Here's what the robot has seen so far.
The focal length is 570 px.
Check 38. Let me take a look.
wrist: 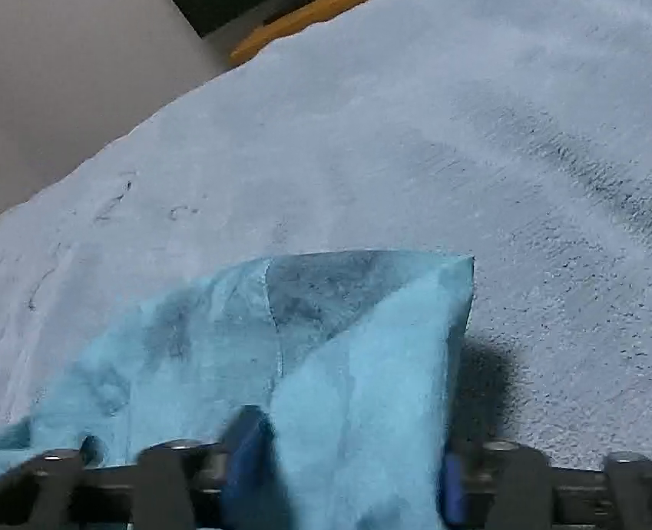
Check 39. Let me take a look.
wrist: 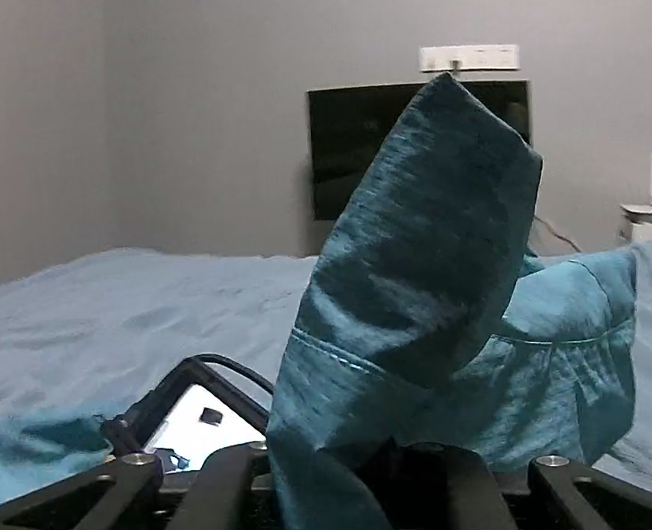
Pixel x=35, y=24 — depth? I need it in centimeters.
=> 219 centimetres.
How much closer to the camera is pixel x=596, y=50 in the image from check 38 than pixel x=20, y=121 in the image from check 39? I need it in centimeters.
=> 190 centimetres.
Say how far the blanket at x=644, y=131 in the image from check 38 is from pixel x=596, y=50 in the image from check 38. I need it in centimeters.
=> 9 centimetres.
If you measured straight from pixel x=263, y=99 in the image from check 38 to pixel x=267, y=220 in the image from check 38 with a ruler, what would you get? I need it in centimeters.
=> 22 centimetres.
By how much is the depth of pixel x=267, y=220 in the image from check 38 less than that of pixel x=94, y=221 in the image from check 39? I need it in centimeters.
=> 227 centimetres.
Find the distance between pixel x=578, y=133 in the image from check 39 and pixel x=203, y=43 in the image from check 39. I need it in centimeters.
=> 160 centimetres.
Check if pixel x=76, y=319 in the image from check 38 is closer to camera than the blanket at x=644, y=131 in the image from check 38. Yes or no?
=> No.
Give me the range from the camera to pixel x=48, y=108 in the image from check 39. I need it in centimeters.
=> 232 centimetres.
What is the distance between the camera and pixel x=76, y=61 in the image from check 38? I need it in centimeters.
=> 183 centimetres.
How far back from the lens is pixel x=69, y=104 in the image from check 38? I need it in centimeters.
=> 195 centimetres.
